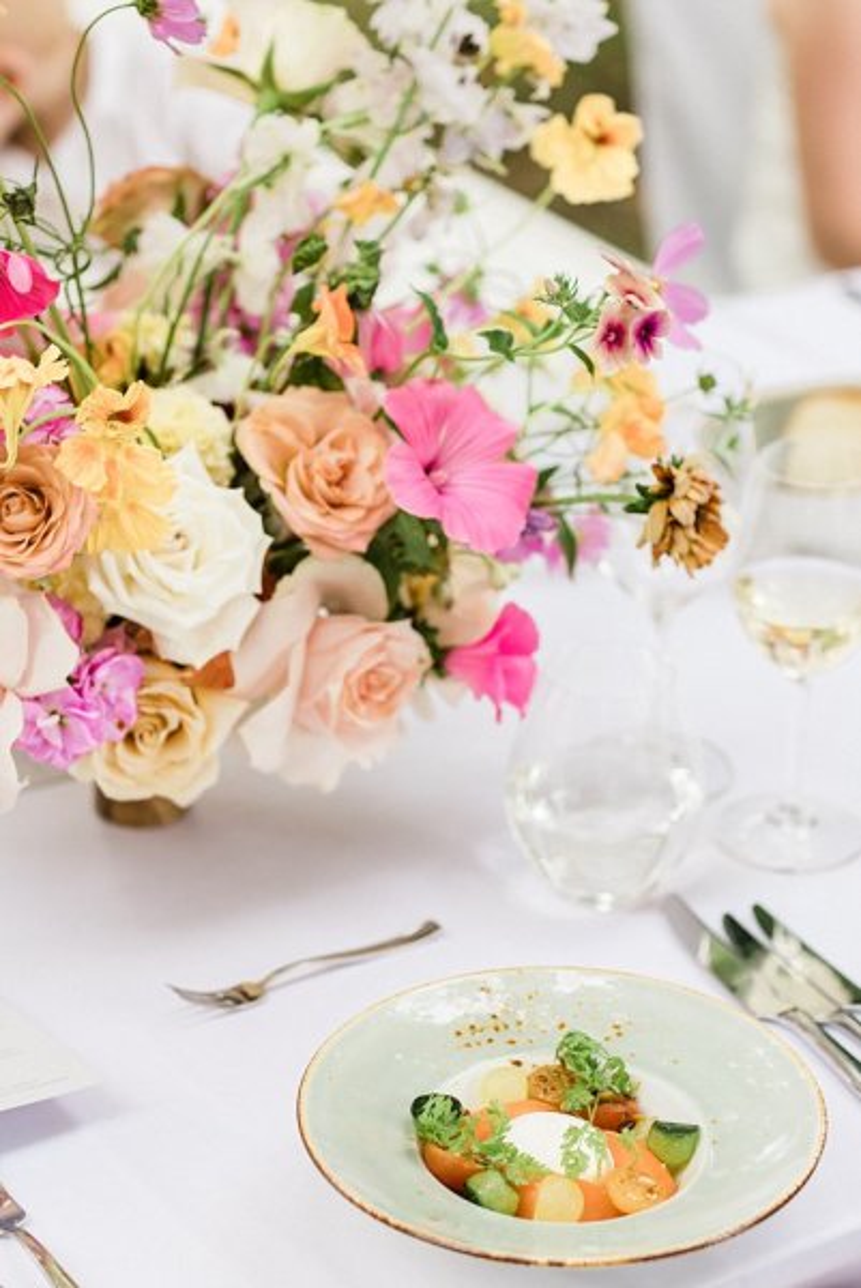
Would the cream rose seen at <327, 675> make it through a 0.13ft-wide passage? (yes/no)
no
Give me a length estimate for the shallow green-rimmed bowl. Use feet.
0.8ft
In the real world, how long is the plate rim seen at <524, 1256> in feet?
0.7ft
